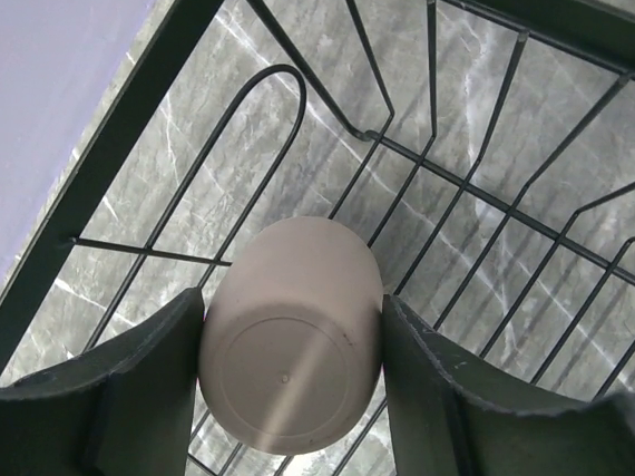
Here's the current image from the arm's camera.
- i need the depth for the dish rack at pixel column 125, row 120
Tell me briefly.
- Approximately 131 mm.
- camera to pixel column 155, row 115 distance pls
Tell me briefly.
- That's 305 mm.
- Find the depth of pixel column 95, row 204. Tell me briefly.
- Pixel column 95, row 204 sits about 140 mm away.
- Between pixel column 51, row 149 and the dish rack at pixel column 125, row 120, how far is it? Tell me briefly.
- Best guess: 227 mm.
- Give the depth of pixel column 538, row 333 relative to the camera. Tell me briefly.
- The depth is 230 mm.
